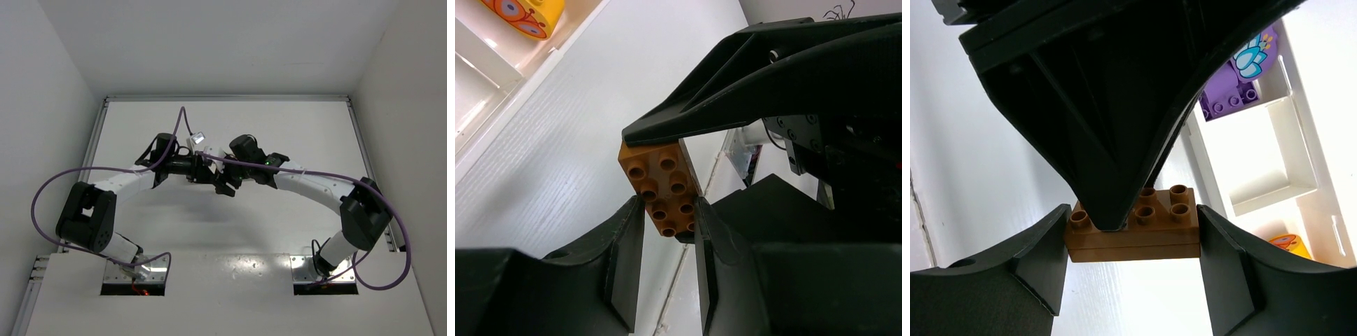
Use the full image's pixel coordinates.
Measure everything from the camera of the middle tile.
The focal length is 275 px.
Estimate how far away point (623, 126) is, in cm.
30.8
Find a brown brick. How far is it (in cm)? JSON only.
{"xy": [661, 176], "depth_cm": 13.8}
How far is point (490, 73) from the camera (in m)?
0.20
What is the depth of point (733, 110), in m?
0.10
